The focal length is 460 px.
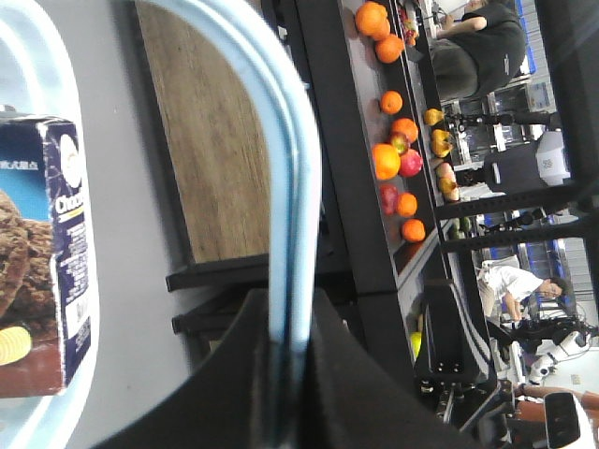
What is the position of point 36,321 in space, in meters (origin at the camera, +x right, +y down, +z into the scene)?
(-0.109, 0.051, 0.202)

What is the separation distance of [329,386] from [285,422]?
3.4 cm

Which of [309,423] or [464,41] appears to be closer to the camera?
[309,423]

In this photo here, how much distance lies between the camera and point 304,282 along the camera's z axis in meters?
0.099

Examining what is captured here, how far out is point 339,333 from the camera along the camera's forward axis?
9.0cm

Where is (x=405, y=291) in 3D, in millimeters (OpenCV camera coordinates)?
(292, 216, 1150)

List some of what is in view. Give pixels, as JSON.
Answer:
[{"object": "hoop handle", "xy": [298, 178]}]

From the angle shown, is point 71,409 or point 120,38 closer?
point 71,409

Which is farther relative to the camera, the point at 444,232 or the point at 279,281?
the point at 444,232

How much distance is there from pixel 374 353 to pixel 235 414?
1.127 metres

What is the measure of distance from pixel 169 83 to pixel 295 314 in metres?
1.372

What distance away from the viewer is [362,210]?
1.076 m

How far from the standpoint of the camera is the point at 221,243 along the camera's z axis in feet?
4.440

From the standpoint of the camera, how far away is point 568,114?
4.051 feet

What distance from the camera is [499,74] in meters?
2.712

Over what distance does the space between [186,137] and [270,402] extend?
1348mm

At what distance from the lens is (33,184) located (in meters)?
0.194

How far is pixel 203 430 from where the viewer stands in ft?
0.194
